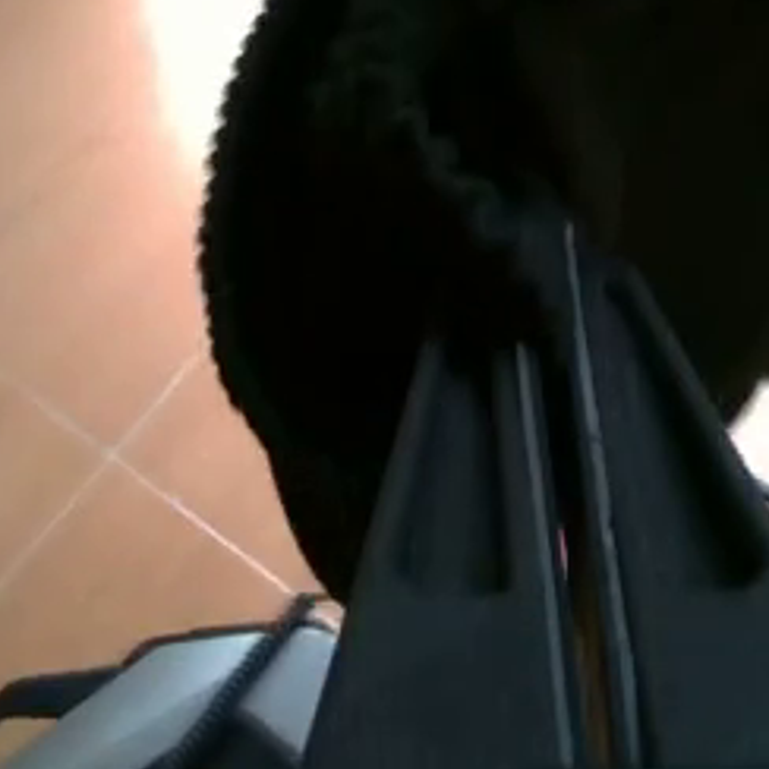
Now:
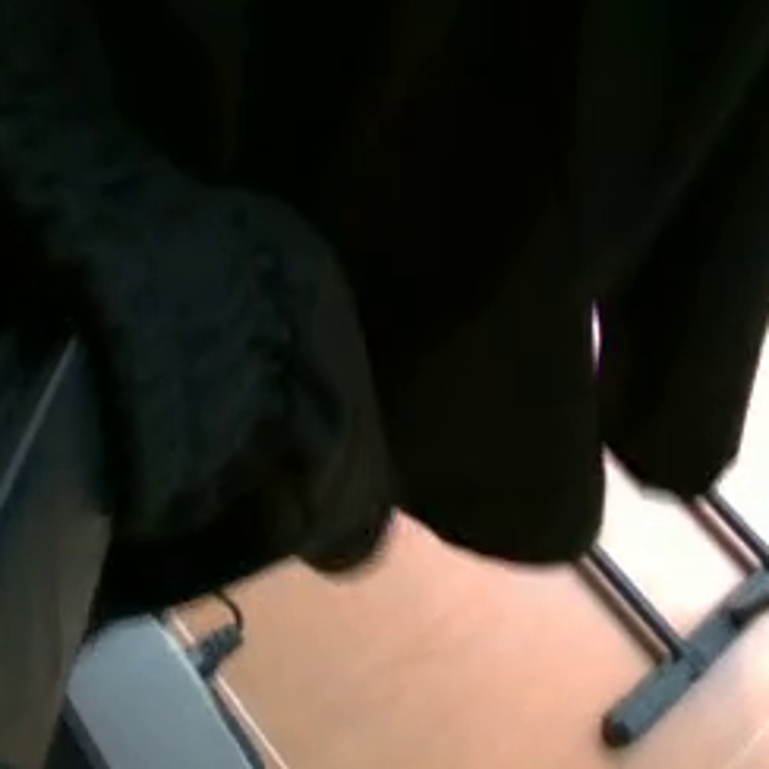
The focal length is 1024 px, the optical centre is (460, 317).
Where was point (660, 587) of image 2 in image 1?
[763, 462]
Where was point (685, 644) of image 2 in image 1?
out of view
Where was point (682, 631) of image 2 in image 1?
out of view
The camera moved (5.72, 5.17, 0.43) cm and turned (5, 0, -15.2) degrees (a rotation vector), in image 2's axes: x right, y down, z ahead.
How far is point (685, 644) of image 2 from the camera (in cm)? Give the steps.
Match in image 1: out of view, so can't triangulate
Estimated depth ≈ 114.3 cm
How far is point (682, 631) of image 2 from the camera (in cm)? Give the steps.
Match in image 1: out of view, so can't triangulate
Estimated depth ≈ 117.0 cm
